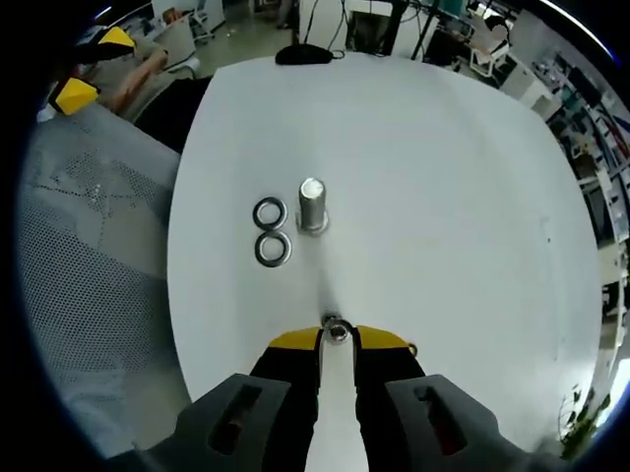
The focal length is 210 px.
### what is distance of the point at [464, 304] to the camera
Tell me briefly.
The depth is 0.188 meters.

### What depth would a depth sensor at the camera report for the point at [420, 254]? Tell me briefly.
That's 0.201 meters.

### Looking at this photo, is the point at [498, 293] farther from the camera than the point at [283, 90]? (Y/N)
N

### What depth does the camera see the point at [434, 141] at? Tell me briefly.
It's roughly 0.253 meters from the lens.

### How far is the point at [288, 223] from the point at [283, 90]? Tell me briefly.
Roughly 0.230 meters.

